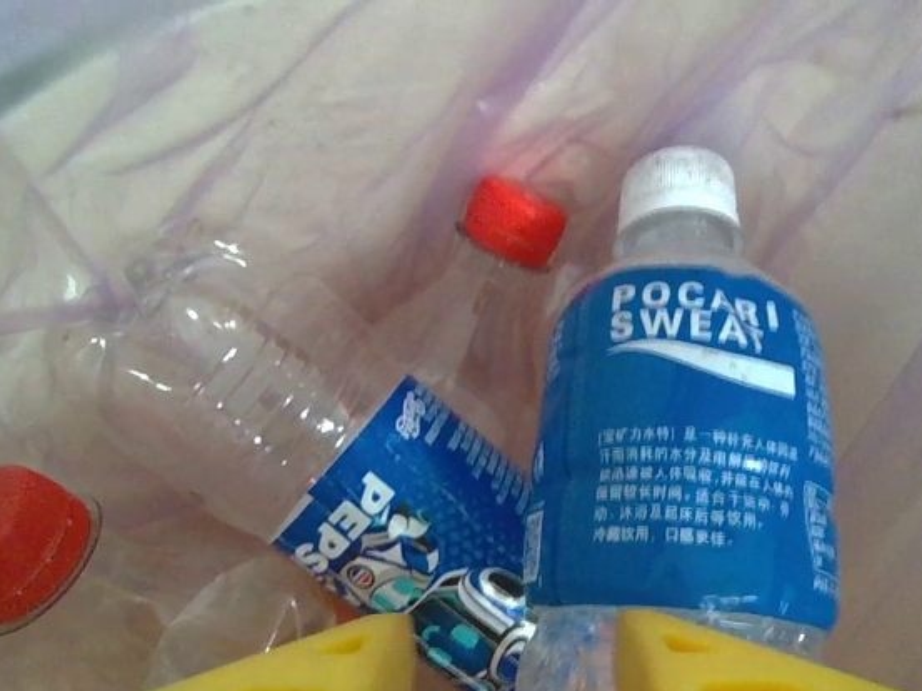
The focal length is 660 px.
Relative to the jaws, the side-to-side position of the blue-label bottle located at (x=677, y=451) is 3 cm right.
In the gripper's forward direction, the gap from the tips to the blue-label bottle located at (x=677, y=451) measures 4 cm.
